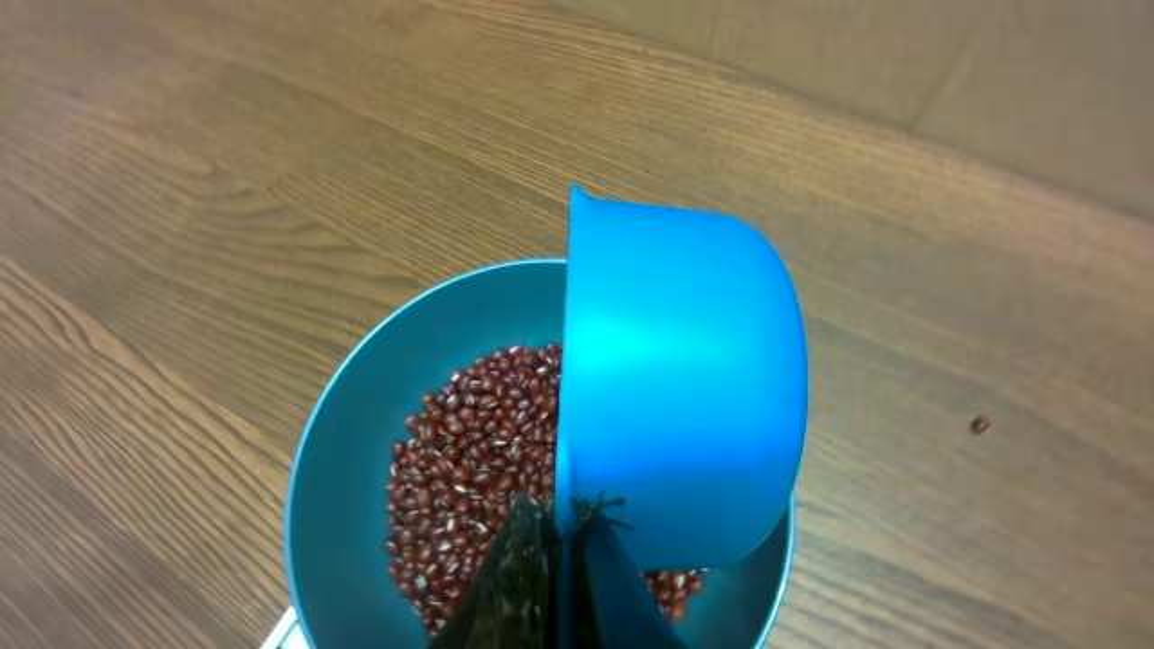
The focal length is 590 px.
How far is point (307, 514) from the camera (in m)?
0.202
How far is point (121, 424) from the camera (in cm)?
31.9
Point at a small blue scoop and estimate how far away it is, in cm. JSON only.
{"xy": [687, 379], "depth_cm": 9.6}
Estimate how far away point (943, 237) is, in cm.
34.4
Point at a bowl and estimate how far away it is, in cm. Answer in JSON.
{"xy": [494, 309], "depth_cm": 24.1}
